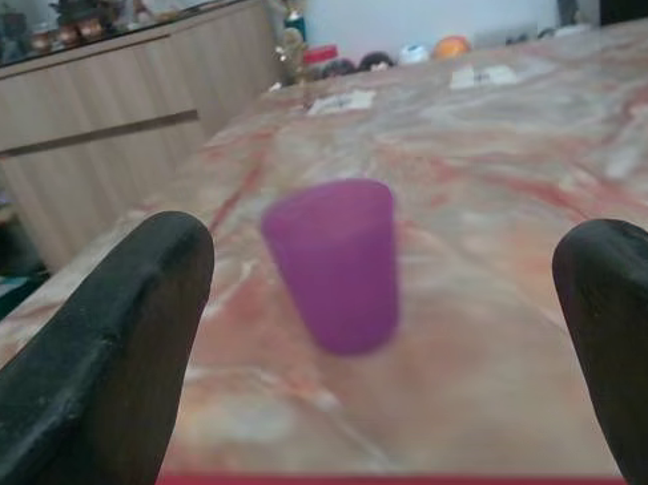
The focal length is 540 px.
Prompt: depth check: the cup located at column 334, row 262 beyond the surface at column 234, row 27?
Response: No.

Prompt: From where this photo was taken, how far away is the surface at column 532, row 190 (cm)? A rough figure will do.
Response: Around 42 centimeters.

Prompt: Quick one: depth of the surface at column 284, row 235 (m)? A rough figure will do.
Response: Around 0.28 meters.

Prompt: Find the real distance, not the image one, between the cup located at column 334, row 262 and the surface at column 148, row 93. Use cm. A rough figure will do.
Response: About 97 centimeters apart.

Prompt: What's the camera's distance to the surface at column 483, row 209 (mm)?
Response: Roughly 412 millimeters from the viewpoint.

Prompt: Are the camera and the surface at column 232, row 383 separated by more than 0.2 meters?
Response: Yes.

